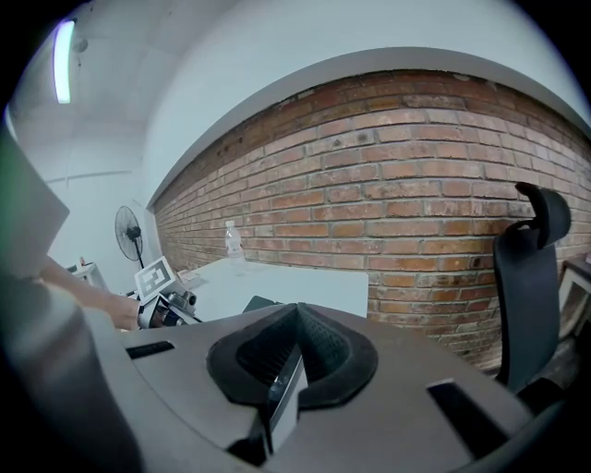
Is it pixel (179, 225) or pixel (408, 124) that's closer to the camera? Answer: Pixel (408, 124).
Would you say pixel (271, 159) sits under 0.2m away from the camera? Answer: Nope.
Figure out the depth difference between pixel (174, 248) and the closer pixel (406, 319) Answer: Approx. 1.013m.
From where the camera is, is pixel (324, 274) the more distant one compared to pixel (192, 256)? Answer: Nope.
